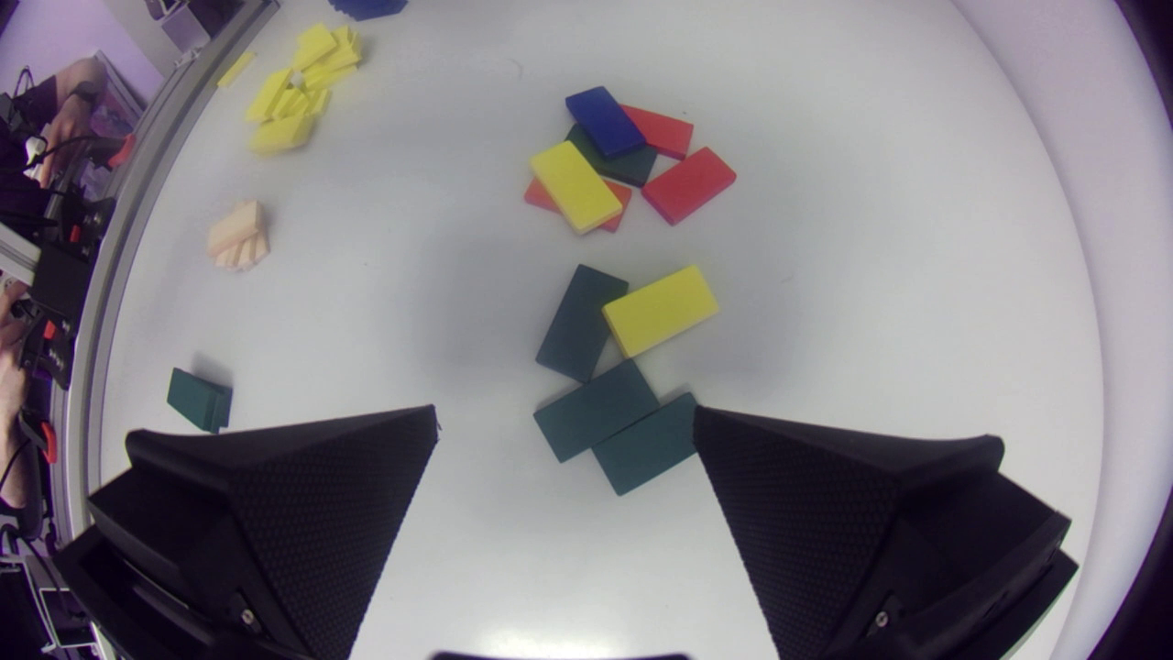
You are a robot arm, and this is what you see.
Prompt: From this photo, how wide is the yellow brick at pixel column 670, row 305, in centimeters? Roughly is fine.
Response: Approximately 2 cm.

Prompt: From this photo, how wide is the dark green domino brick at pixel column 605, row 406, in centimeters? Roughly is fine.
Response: Approximately 2 cm.

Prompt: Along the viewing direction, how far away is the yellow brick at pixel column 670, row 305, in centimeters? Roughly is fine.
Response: Approximately 16 cm.

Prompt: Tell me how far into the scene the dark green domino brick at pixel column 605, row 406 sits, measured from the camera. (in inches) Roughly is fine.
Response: Approximately 6 in.

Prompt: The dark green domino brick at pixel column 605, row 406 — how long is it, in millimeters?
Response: Approximately 41 mm.

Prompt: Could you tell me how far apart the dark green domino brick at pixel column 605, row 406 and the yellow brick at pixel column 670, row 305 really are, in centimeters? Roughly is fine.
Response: Approximately 4 cm.

